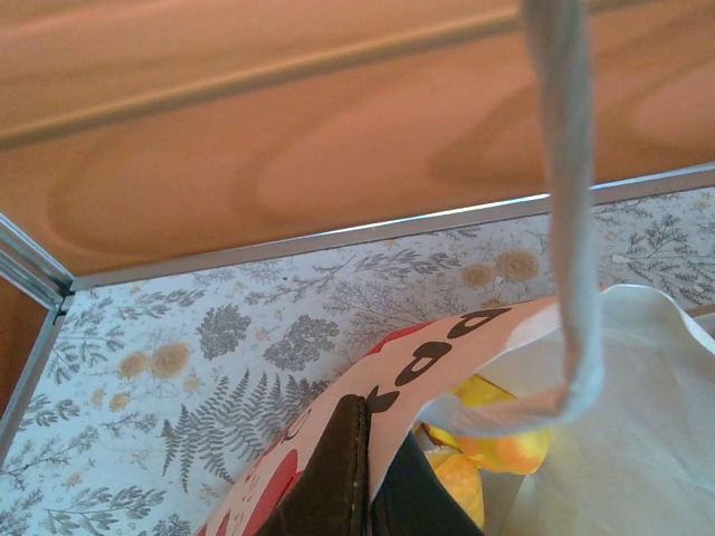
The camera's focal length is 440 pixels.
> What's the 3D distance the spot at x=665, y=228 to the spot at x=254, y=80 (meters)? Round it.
0.41 meters
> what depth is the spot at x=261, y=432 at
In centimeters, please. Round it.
37 centimeters
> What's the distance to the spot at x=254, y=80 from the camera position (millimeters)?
384 millimeters
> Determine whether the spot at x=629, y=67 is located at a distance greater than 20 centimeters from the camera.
Yes
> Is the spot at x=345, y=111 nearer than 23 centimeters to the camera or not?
No
